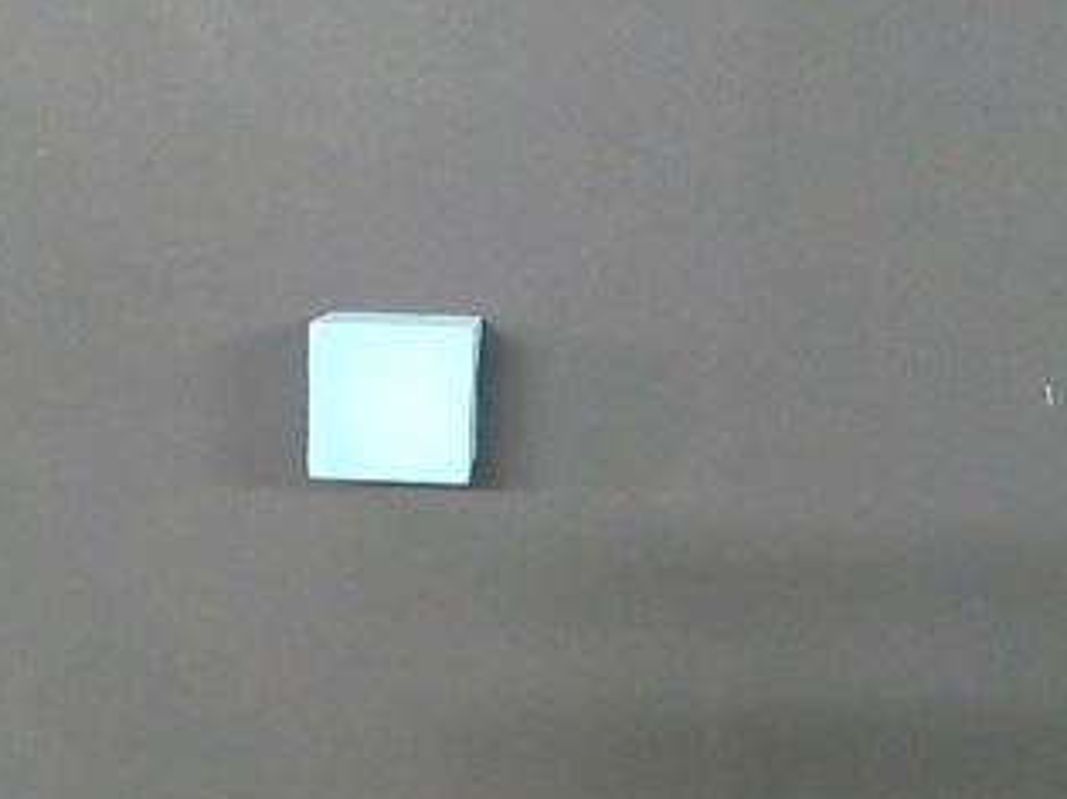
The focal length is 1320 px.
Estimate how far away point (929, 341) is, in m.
0.536
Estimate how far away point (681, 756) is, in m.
0.583
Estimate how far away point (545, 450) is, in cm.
55.4
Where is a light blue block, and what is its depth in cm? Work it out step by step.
Location: (392, 379)
Edge pixels: (395, 314), (395, 481)
Apparent size = 481 - 314 = 167 px
Actual size ≈ 6.1 cm
Depth = focal length × actual size / apparent size = 1320 × 6.1 / 167 = 48.2 cm
